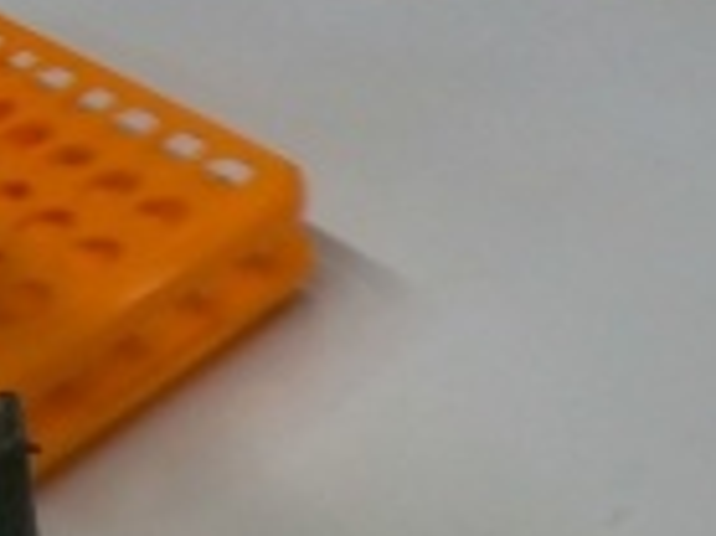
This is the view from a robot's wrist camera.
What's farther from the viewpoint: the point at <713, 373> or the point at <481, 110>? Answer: The point at <481, 110>.
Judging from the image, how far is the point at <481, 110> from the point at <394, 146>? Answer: 3.7 cm.
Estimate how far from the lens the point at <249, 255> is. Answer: 31.1 cm.
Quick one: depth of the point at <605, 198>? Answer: 36.3 cm.
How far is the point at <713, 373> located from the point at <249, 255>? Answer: 13.0 cm.
